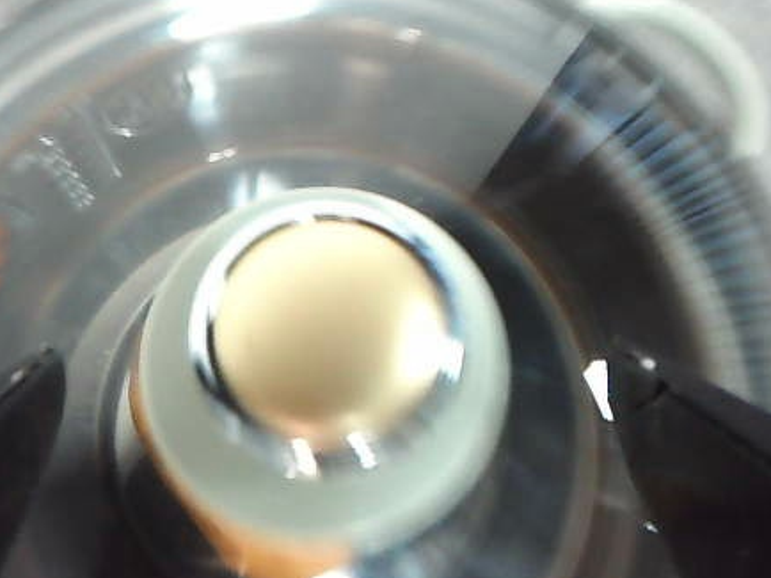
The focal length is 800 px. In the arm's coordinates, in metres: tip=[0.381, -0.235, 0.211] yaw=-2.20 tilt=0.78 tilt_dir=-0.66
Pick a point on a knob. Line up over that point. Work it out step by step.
Knob: pixel (324, 349)
Going straight down, the gripper lands at: (336, 372)
Offset right in the picture ≈ -0.002 m
Offset up in the picture ≈ 0.003 m
Picture right, in the arm's axes = (cos(yaw), sin(yaw)) = (cos(-2.20), sin(-2.20)) = (-0.589, -0.808)
Picture up, in the arm's axes = (-sin(yaw), cos(yaw)) = (0.808, -0.589)
Move = offset right * picture right + offset up * picture up = -0.002 * (-0.589, -0.808) + 0.003 * (0.808, -0.589) = (0.004, 0.000) m
New position = tip + move = (0.381, -0.235) + (0.004, 0.000) = (0.385, -0.235) m
Length of the move = sqrt(0.004^2 + 0.000^2) = 0.004 m
Lined up before moving (within 0.02 m)? 0.004 < 0.02, so yes
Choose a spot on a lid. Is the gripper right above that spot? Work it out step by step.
Lid: pixel (288, 47)
Going straight down, the gripper lands at: (336, 372)
Offset right in the picture ≈ -0.012 m
Offset up in the picture ≈ 0.106 m
Picture right, in the arm's axes = (cos(yaw), sin(yaw)) = (cos(-2.20), sin(-2.20)) = (-0.589, -0.808)
Picture up, in the arm's axes = (-sin(yaw), cos(yaw)) = (0.808, -0.589)
Move = offset right * picture right + offset up * picture up = -0.012 * (-0.589, -0.808) + 0.106 * (0.808, -0.589) = (0.093, -0.053) m
New position = tip + move = (0.381, -0.235) + (0.093, -0.053) = (0.474, -0.288) m
Length of the move = sqrt(0.093^2 + (-0.053)^2) = 0.107 m
Lined up (within 0.02 m)? 0.107 >= 0.02, so no
